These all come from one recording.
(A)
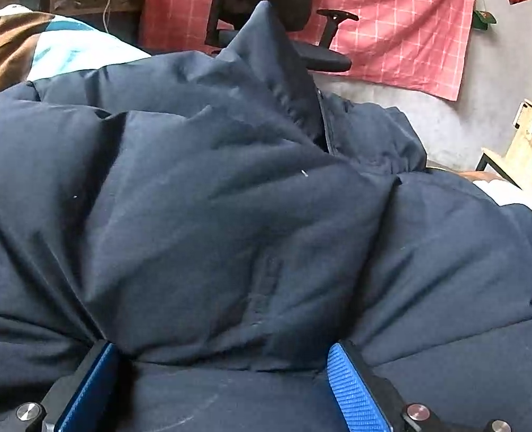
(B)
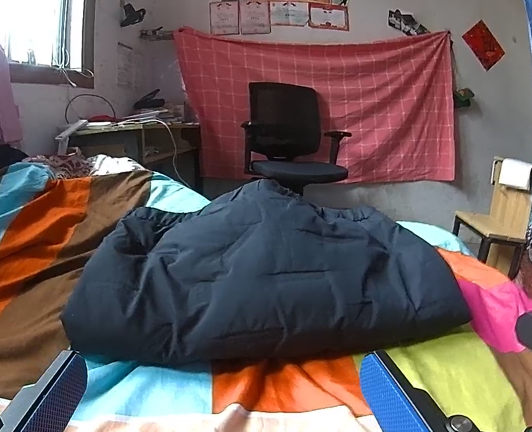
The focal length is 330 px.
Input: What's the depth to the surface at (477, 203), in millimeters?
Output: 2156
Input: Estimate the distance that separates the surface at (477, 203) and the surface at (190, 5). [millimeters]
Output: 2535
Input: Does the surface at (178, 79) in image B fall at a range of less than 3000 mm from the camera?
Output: yes
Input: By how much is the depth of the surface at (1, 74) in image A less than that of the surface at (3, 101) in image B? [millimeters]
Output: 516
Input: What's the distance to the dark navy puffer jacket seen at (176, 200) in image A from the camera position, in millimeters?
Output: 105
